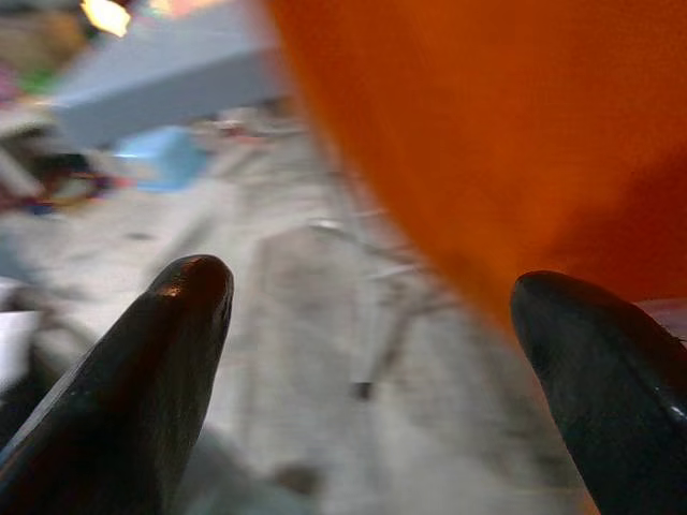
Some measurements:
Find the depth of the spot at (636, 421). Give it in centimetres. Tell me briefly. 6.3 centimeters.
camera to the spot at (492, 432) distance pls
Give it in centimetres. Tell me briefly. 83.1 centimeters, roughly.
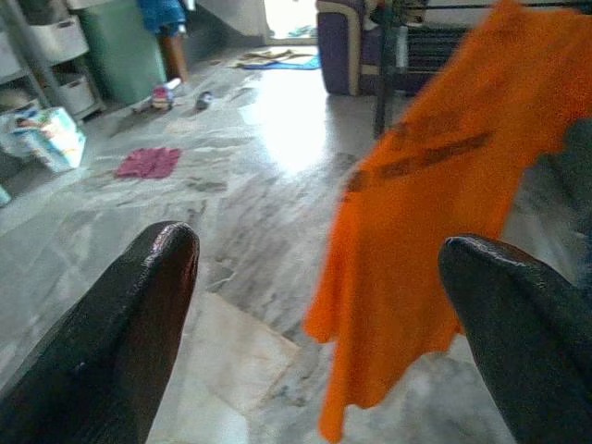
Find the depth of the spot at (440, 117). Give it in centimetres. Tell me briefly. 36.3 centimeters.
camera to the spot at (342, 314) distance pls
Give it in centimetres. Tell me briefly. 41.1 centimeters, roughly.
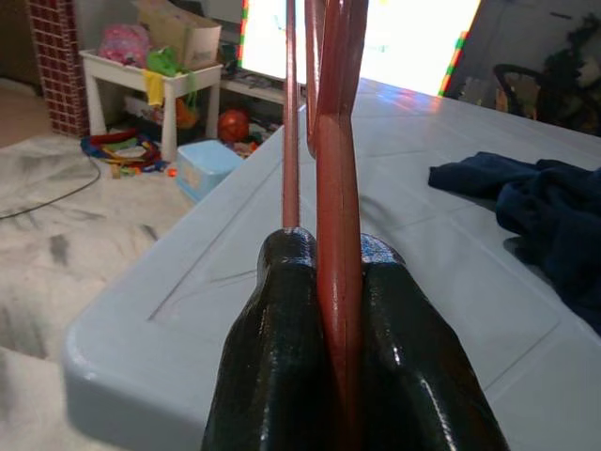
Find the depth of the spot at (524, 421). Give it in centimetres. Tell me briefly. 17.1 centimeters.
camera to the spot at (72, 279) distance pls
Give it in centimetres. Tell me briefly. 114.4 centimeters, roughly.
